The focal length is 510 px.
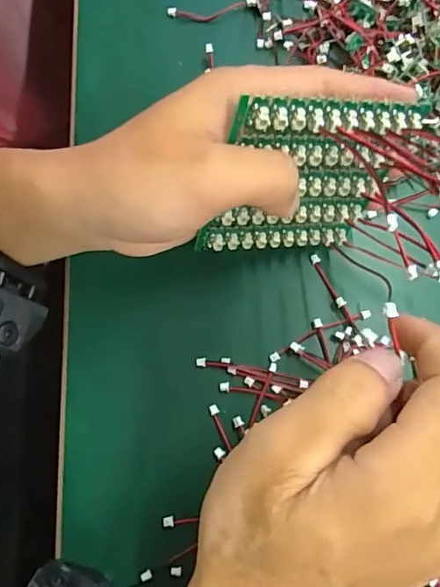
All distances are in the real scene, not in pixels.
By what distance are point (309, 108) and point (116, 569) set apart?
21.9cm

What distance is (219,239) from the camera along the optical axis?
240 millimetres

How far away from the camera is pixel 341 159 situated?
213 millimetres

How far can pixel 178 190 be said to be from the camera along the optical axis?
0.585 feet

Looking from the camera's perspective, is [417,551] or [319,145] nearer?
[417,551]

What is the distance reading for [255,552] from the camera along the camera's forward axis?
0.15 m

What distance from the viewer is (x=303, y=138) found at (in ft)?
0.66

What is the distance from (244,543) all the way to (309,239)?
150 mm

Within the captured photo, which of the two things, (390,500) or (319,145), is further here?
(319,145)

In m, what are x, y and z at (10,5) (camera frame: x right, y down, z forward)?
(-0.284, -0.392, 0.672)

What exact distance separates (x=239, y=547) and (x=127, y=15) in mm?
330

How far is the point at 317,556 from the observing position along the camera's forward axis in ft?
0.48

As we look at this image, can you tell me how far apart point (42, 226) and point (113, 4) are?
205mm

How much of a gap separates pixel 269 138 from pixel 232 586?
157mm

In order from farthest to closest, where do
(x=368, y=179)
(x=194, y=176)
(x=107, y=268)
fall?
(x=107, y=268) → (x=368, y=179) → (x=194, y=176)

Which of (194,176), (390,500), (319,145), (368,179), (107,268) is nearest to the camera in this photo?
(390,500)

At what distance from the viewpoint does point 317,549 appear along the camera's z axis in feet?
0.48

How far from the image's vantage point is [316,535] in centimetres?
14.7

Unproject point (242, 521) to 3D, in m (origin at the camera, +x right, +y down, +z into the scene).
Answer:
(0.007, 0.070, 0.159)

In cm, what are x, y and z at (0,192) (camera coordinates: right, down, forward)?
(-9.5, -4.4, 21.7)

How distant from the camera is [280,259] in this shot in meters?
0.28

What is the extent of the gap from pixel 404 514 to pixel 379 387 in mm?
38

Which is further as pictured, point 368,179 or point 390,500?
point 368,179
